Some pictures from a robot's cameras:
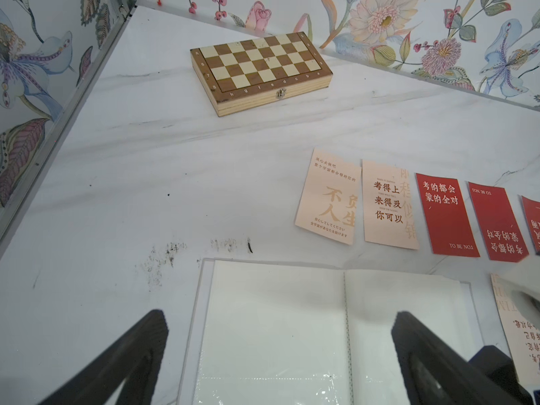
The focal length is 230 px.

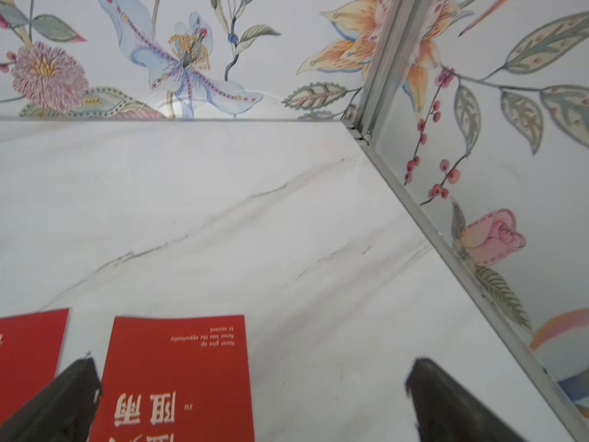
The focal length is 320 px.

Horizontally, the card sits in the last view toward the left.
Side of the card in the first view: right.
